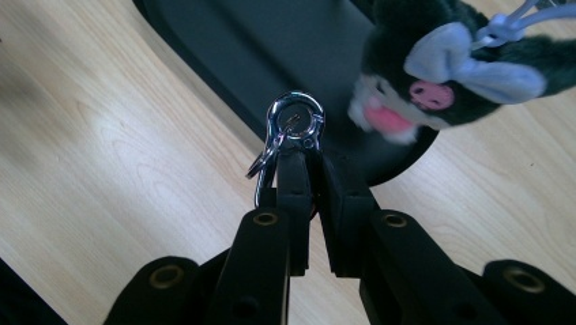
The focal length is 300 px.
Is the gap between the camera and the black oval tray located at (224,61) smaller than 5 inches? (Y/N)
Answer: N
How far into the scene is the small dark plush toy located at (436,75), counting from the camera (inches)? Number only.
Answer: 4.8
Tell me how far into the scene point (27,33) sits, measured from the camera. Report lengths in inches. Number only.
Answer: 9.9
Estimate, in the real 3D scene, the distance from the small dark plush toy located at (436,75) to the black oval tray located at (224,61). Report lengths in inches. Number only.
Answer: 7.3
Checking: how far is point (296,78) from my camera right now (inches)? Number only.
Answer: 10.0
